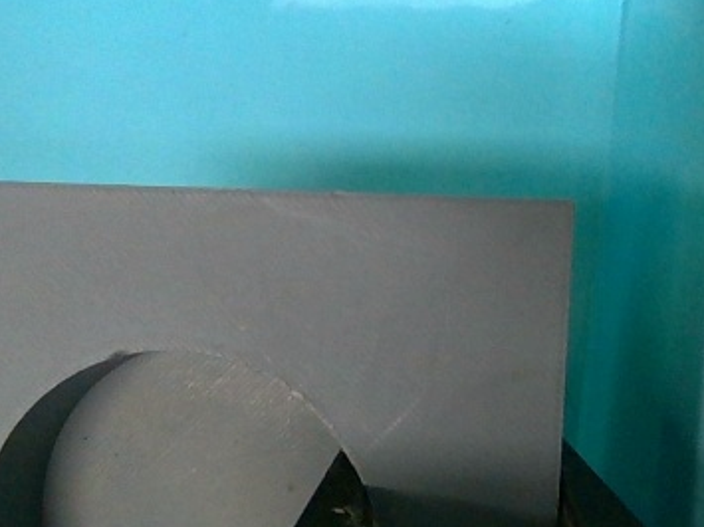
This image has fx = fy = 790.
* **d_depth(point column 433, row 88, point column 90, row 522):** 12 centimeters
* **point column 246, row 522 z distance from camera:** 10 centimeters
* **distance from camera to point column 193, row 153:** 24 centimeters
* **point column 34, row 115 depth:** 25 centimeters
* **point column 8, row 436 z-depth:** 10 centimeters
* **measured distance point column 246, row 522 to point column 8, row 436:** 3 centimeters
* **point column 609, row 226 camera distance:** 20 centimeters
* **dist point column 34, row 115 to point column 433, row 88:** 13 centimeters
